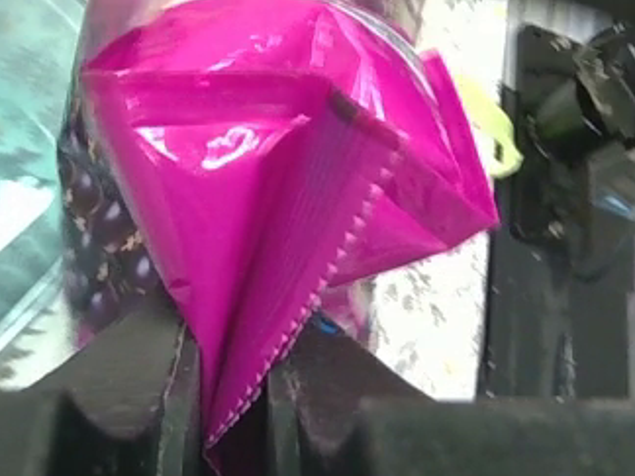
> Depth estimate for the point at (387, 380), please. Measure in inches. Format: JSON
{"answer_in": 3.4}
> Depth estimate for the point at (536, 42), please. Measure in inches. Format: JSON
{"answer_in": 26.1}
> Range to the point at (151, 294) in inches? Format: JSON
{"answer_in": 4.4}
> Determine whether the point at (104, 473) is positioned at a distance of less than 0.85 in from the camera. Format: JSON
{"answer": false}
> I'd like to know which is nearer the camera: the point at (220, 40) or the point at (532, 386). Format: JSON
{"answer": "point at (220, 40)"}
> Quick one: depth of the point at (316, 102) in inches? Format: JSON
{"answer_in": 3.8}
